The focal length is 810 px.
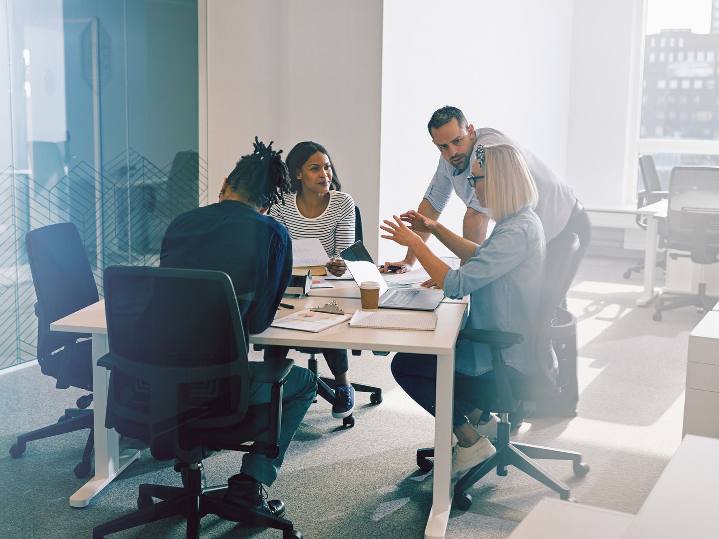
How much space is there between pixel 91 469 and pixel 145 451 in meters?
0.29

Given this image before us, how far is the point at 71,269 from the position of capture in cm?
323

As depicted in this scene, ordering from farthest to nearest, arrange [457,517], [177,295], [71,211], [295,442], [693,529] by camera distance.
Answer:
[71,211] > [295,442] > [457,517] > [177,295] > [693,529]

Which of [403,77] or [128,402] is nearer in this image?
[128,402]

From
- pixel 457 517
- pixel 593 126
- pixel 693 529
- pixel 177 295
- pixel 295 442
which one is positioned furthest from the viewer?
pixel 593 126

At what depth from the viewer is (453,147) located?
368cm

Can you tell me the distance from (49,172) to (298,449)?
7.36 feet

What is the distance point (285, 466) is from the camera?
3.20 m

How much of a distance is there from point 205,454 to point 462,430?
1010 mm

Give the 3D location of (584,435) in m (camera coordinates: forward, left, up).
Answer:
(3.66, -0.99, -0.73)

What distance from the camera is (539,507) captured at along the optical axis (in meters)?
1.35

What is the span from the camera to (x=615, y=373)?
4.65 metres

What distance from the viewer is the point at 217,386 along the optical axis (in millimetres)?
2285

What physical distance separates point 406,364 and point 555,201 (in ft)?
3.04

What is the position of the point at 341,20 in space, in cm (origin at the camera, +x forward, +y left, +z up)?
(507, 11, 157)

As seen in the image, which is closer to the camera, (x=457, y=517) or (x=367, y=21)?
(x=457, y=517)

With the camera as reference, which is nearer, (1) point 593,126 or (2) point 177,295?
(2) point 177,295

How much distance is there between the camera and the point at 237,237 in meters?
2.40

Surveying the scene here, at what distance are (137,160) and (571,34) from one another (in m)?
5.67

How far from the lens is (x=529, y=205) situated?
279cm

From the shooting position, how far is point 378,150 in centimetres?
507

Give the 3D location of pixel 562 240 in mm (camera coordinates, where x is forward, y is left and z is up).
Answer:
(2821, -694, 100)

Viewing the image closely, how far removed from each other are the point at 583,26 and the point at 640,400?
579 cm
